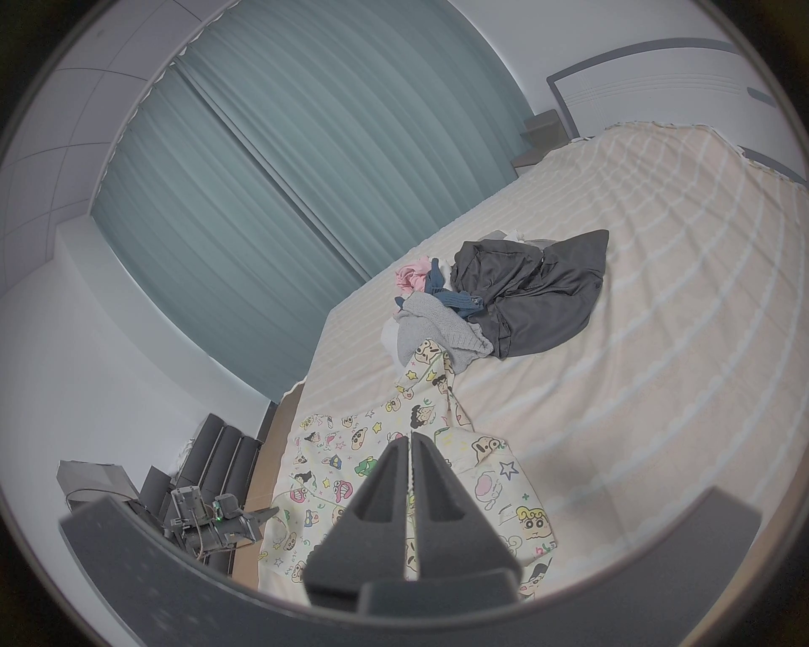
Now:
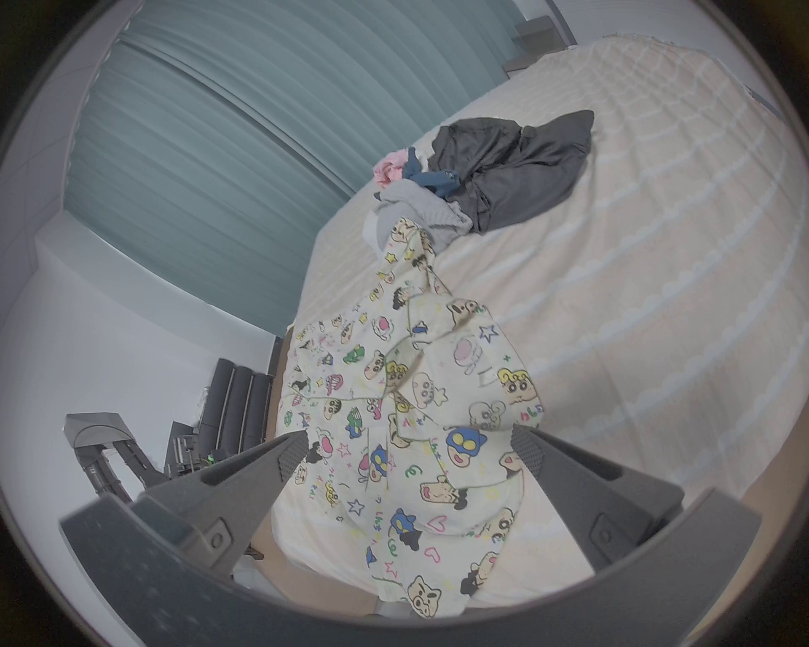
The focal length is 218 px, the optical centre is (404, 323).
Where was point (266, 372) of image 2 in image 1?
[255, 436]
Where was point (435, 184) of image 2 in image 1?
[460, 306]
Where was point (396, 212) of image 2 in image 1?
[419, 327]
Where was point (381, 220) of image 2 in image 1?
[402, 329]
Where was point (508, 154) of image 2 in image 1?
[530, 279]
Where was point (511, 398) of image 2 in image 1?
[527, 534]
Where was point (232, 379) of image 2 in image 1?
[219, 437]
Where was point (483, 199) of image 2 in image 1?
[504, 325]
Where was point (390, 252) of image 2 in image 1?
[412, 370]
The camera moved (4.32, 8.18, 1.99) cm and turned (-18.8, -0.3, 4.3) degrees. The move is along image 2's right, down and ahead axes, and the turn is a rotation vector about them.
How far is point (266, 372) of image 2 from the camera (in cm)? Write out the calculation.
Same point in image 1: (255, 436)
Lens distortion: too large to triangulate
Estimated depth ≈ 187.6 cm
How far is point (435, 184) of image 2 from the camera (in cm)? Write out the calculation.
Same point in image 1: (460, 306)
Lens distortion: too large to triangulate
Estimated depth ≈ 34.8 cm
